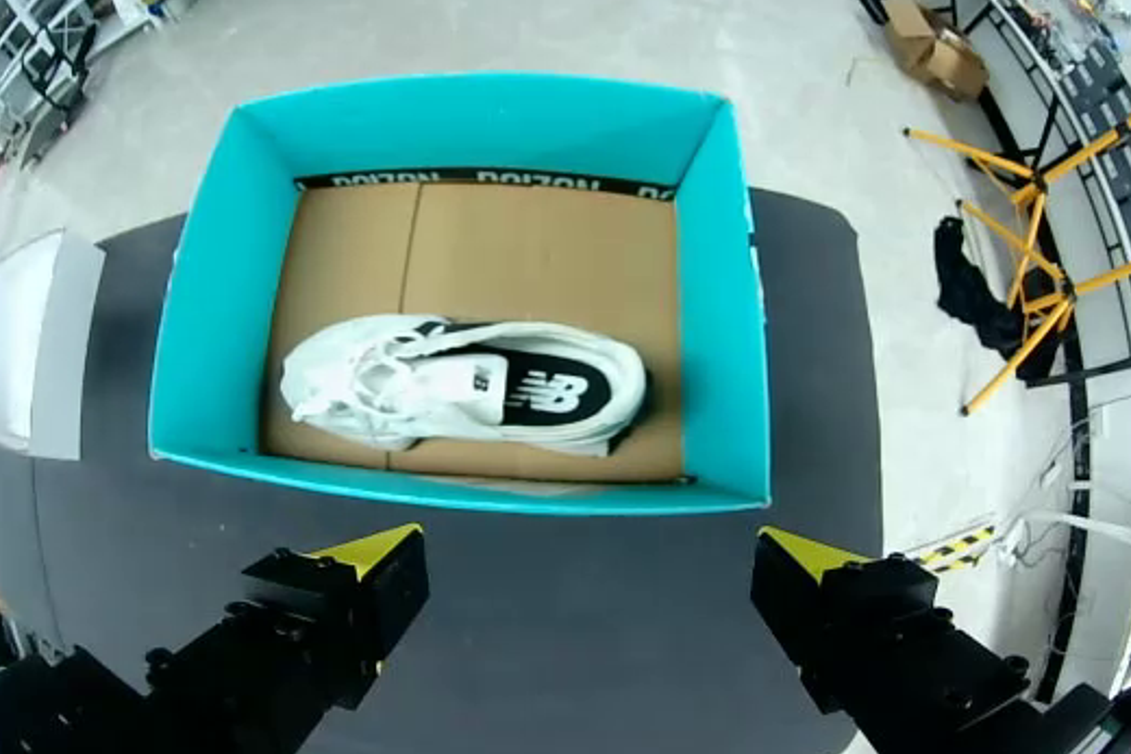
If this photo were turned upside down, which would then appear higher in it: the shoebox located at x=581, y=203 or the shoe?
the shoe
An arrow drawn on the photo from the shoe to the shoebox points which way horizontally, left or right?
right
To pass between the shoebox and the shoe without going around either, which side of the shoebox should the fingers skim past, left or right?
left
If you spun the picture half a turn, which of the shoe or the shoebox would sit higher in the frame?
the shoe
